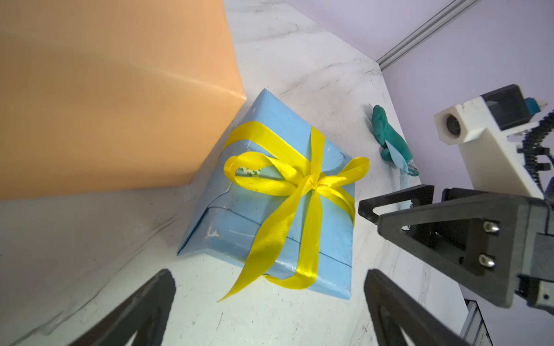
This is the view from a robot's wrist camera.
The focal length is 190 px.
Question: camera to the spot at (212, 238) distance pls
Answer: about 117 mm

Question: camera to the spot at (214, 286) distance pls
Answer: about 179 mm

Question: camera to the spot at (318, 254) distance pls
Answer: about 153 mm

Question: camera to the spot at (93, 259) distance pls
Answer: about 139 mm

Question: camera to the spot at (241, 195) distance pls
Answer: about 134 mm

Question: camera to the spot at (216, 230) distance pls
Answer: about 118 mm

